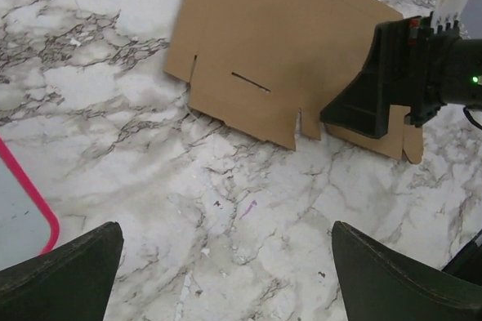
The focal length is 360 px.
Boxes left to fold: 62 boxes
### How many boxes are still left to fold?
62 boxes

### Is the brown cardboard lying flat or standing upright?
Lying flat

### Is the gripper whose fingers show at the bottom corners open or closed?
The gripper is open.

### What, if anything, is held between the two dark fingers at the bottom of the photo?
Nothing is held between them.

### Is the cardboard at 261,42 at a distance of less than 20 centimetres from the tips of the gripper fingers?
No.

